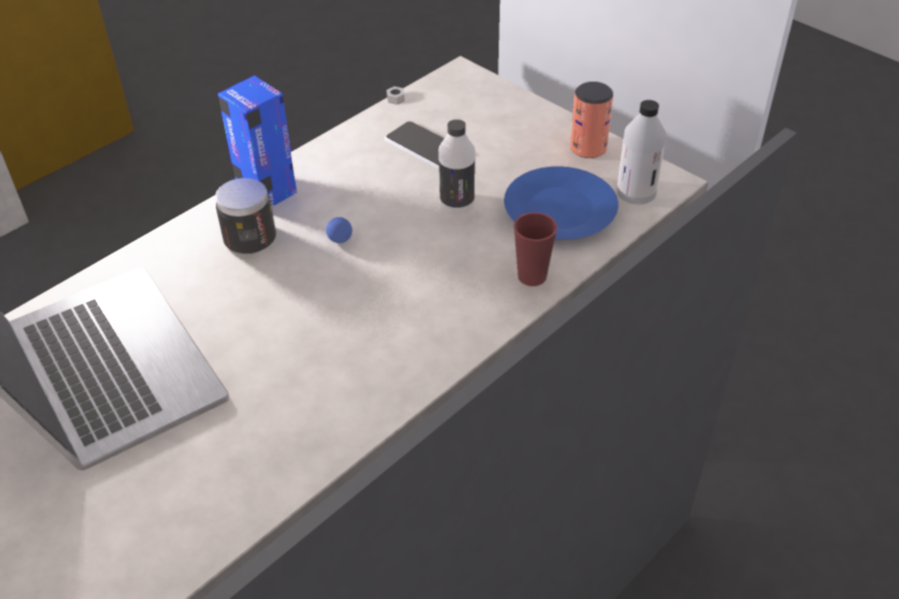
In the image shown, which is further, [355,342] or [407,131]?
[407,131]

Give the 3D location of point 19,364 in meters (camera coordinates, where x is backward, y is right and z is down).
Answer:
(-1.367, -0.579, 0.088)

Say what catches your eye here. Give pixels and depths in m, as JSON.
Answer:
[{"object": "plate", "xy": [564, 199], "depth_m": 1.716}, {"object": "nut", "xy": [395, 95], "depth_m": 1.919}]

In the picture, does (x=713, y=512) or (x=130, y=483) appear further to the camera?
(x=713, y=512)

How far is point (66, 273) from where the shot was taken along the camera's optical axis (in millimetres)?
2970

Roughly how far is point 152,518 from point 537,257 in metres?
0.657

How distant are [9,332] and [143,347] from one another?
18.8 centimetres

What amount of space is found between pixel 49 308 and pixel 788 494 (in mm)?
1711

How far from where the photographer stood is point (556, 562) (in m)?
1.780

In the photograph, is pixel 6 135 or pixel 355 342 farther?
pixel 6 135

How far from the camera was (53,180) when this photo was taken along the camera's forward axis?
10.772ft

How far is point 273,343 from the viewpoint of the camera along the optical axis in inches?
58.93

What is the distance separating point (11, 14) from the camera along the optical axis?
9.645ft

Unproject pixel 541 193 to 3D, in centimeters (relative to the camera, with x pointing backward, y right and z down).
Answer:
(-172.9, 15.7, -18.1)

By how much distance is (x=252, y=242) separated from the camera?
5.294 feet

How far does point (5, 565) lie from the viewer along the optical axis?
4.070 ft

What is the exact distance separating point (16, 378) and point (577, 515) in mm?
925

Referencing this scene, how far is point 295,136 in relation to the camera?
3438 mm
